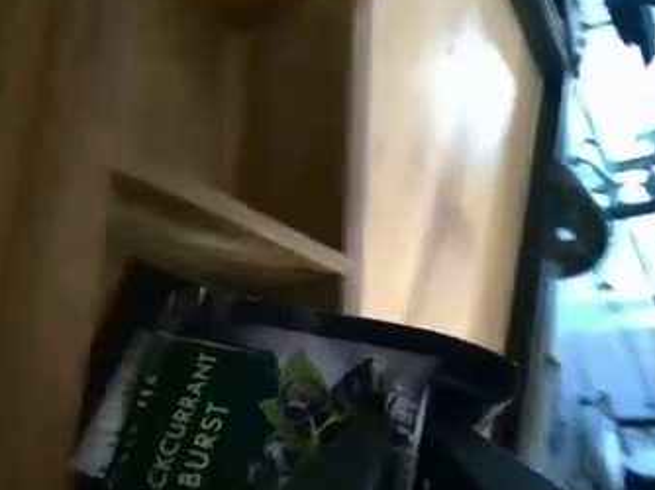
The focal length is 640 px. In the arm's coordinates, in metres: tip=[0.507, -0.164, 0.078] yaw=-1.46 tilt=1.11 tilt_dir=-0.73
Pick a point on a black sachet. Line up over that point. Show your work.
Black sachet: at (204, 457)
Where the gripper would land: (294, 447)
Gap right in the picture ≈ -0.011 m
Gap up in the picture ≈ -0.002 m
Picture right, in the arm's axes = (cos(yaw), sin(yaw)) = (cos(-1.46), sin(-1.46)) = (0.111, -0.994)
Picture up, in the arm's axes = (-sin(yaw), cos(yaw)) = (0.994, 0.111)
Move = gap right × picture right + gap up × picture up = -0.011 × (0.111, -0.994) + (-0.002) × (0.994, 0.111) = (-0.003, 0.011) m
Target = tip + move = (0.507, -0.164) + (-0.003, 0.011) = (0.504, -0.153) m
Length of the move = √((-0.003)² + 0.011²) = 0.011 m
Already lined up (within 0.02 m)? 0.011 < 0.02, so yes
